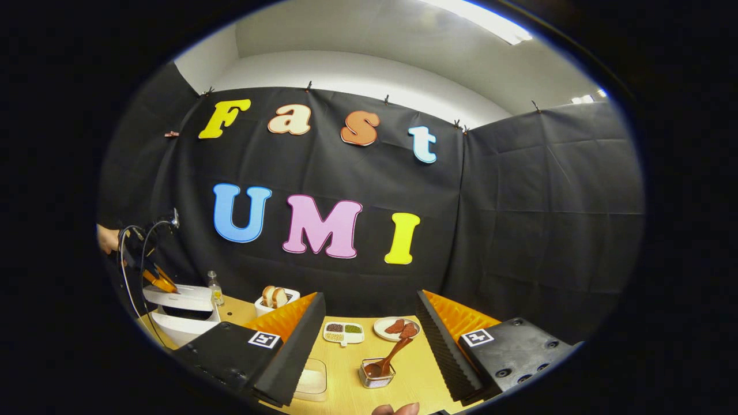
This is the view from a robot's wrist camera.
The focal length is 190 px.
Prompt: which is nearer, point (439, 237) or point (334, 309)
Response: point (334, 309)

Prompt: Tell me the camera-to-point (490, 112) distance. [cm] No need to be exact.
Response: approximately 141 cm

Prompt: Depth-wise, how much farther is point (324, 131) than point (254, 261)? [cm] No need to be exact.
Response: approximately 13 cm

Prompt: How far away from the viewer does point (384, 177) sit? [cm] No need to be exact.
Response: approximately 96 cm

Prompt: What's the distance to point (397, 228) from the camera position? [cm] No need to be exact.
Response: approximately 96 cm

